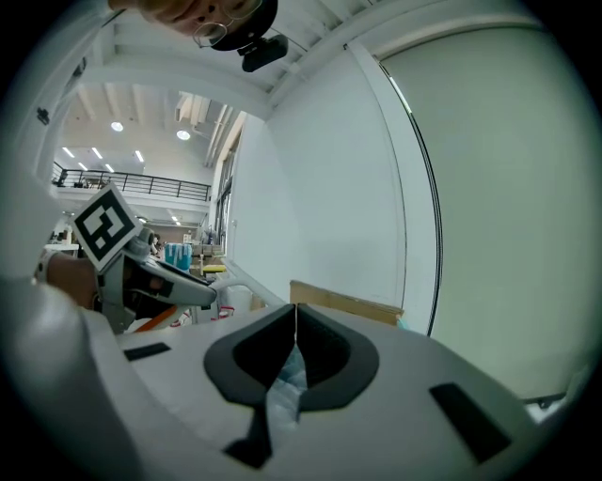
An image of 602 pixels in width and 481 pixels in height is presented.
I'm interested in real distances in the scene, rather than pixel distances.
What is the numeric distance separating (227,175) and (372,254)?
5118 millimetres

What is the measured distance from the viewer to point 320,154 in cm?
71.9

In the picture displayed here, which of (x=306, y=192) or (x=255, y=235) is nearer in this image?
(x=306, y=192)

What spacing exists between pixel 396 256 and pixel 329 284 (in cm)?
31.4

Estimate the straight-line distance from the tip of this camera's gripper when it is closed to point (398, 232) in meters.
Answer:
0.469

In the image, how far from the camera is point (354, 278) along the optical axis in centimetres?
53.7

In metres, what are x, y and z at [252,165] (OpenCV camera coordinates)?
(-0.563, -0.848, 1.511)

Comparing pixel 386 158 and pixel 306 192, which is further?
pixel 306 192

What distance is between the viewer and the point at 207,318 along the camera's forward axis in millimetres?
1038

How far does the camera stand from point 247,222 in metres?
1.435

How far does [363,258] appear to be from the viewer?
1.688 ft

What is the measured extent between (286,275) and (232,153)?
16.320ft

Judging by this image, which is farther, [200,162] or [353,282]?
[200,162]

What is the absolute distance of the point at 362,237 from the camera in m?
0.526

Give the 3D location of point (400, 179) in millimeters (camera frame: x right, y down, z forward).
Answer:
(347, -203, 415)

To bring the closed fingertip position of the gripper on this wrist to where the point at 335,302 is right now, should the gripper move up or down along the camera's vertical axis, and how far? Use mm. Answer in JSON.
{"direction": "down", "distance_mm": 220}

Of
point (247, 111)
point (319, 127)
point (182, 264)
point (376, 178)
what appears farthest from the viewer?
point (182, 264)

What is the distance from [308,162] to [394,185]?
1.724 ft

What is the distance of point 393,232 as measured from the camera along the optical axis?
437 mm

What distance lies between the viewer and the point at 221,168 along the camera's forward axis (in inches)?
186.90

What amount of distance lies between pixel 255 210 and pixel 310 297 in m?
0.968

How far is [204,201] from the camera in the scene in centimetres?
507.5

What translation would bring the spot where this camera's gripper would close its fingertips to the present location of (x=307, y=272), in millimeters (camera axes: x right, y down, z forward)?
(41, 133, 632)

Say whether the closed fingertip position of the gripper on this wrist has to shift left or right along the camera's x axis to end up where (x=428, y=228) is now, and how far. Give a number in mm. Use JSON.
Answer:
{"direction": "right", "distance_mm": 388}

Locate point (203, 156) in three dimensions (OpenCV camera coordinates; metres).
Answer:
(-4.032, -3.400, 4.738)

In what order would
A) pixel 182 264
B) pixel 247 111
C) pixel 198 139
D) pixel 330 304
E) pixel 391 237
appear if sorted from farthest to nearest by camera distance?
1. pixel 198 139
2. pixel 182 264
3. pixel 247 111
4. pixel 330 304
5. pixel 391 237

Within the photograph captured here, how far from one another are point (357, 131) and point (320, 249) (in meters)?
0.601
